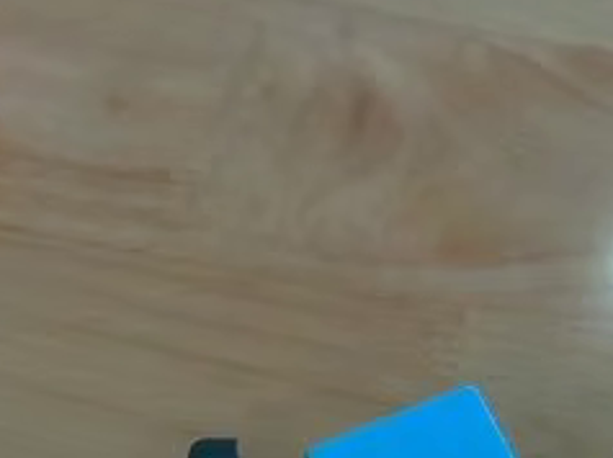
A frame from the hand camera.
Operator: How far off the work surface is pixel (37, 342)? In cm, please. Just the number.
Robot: 0.0
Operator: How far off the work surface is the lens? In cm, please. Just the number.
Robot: 18.4
